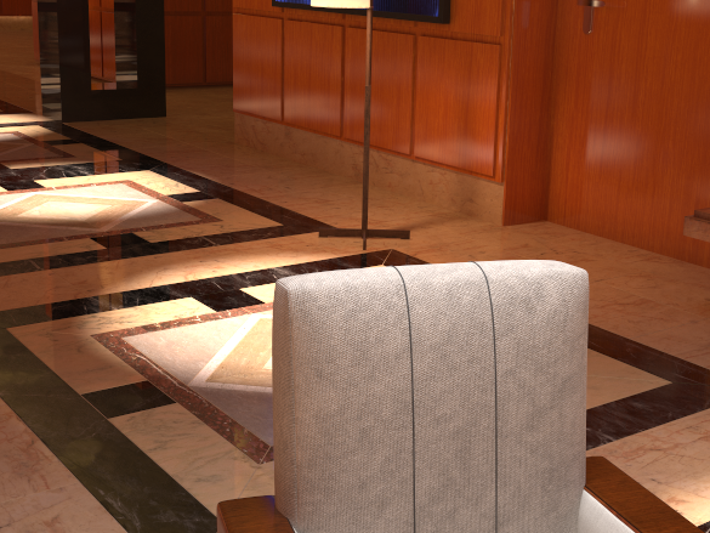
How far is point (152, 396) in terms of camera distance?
374 cm

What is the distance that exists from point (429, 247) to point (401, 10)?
5.62 ft

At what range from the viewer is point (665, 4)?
542 cm

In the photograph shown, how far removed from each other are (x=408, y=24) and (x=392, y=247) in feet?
5.50

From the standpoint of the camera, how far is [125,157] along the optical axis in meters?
8.06

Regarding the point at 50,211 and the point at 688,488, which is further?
the point at 50,211

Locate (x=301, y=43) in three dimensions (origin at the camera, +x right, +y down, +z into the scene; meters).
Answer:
(-0.38, -1.60, 7.69)

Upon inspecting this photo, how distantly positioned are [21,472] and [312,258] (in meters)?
2.49

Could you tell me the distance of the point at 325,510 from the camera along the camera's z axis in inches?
69.0

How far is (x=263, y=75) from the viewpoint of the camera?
26.9ft

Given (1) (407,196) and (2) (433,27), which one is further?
(1) (407,196)

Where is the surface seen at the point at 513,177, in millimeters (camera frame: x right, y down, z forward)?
(923, -514, 6183)

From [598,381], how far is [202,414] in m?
1.43

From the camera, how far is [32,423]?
3513 mm

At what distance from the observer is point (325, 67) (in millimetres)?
7472

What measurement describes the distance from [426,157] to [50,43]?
14.6ft

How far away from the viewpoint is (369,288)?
174 cm

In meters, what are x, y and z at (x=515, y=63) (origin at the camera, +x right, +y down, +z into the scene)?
(0.90, -1.14, 5.98)

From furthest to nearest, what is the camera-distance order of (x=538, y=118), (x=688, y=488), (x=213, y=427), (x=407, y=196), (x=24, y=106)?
(x=24, y=106), (x=407, y=196), (x=538, y=118), (x=213, y=427), (x=688, y=488)

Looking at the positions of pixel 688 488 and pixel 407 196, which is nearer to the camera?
pixel 688 488

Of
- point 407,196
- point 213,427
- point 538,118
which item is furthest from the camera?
point 407,196

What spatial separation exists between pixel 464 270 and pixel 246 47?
269 inches

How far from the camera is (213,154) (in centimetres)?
825
